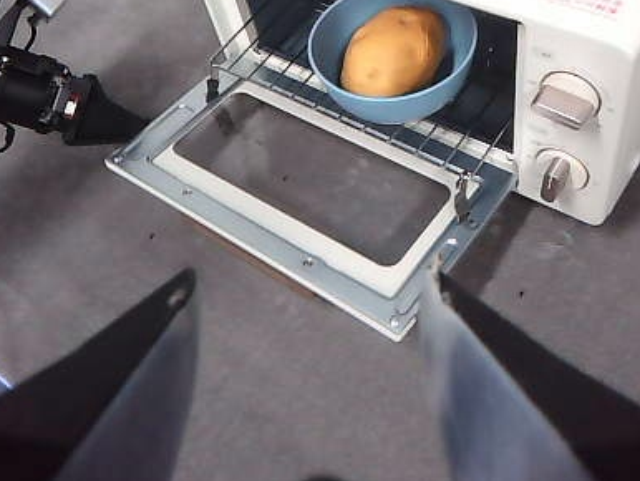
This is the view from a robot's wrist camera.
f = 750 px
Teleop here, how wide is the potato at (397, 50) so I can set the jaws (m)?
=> around 0.068m
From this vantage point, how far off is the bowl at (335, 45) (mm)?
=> around 558mm
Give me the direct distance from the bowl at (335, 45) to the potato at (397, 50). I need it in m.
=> around 0.061m
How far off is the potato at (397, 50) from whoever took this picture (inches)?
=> around 20.2in
